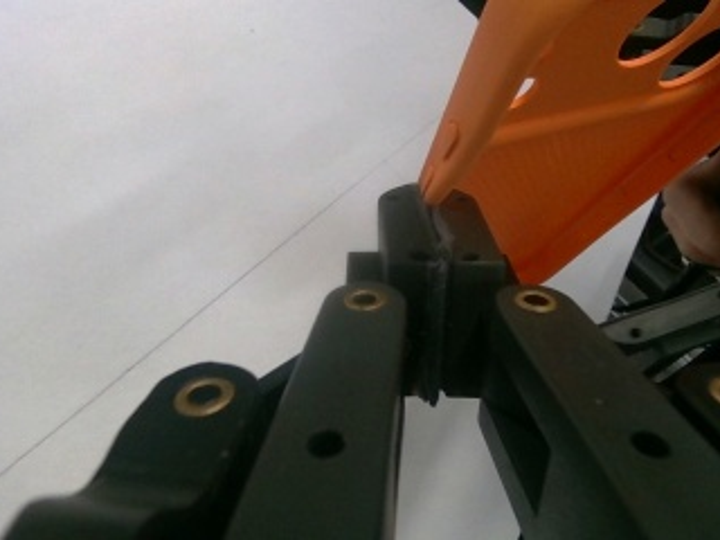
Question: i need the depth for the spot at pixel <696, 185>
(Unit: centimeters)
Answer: It's about 19.2cm away.

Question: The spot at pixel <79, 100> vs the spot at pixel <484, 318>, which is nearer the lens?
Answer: It looks like the spot at pixel <484, 318> is nearer.

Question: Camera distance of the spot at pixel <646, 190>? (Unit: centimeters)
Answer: The camera is 14.2cm from the spot at pixel <646, 190>.

